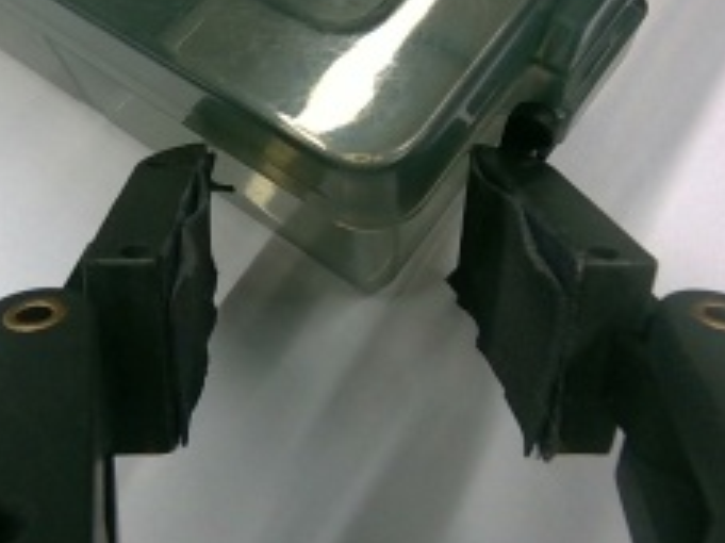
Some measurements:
From where this photo was taken, how far away is the spot at pixel (669, 474)? Report lengths in millimeters. A rough figure will do. Just the number.
65
What is the depth value of the spot at pixel (410, 148)? Report lengths in millimeters. A rough figure will do. Just the number.
73
Checking: how far is the spot at pixel (384, 129) from my camera right now? Report lengths in millimeters. A rough figure will do. Just the number.
74
How far do you reckon the spot at pixel (410, 148) is from the spot at pixel (381, 59)? Report lengths in millimeters. A rough figure will do. Just the number.
12
From where the camera stands, is the spot at pixel (665, 27) or the spot at pixel (432, 145) closer?
spot at pixel (432, 145)
Guess how far the spot at pixel (429, 1) is from the lens. Report lengths in millimeters. A rough figure will do. Just the number.
80
